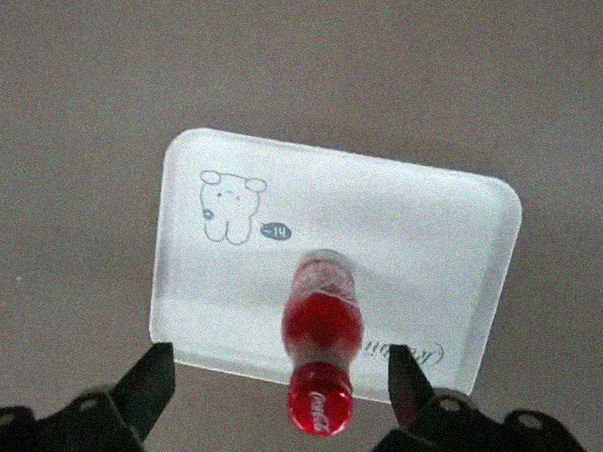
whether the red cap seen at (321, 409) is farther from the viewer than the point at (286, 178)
no
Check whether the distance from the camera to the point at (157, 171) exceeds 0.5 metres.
no
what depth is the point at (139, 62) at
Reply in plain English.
Estimated at 0.308 metres.
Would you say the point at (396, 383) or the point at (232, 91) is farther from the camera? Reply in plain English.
The point at (232, 91) is deeper.
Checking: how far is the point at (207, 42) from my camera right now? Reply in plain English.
Somewhere near 0.302 metres.
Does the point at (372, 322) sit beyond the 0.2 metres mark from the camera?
yes
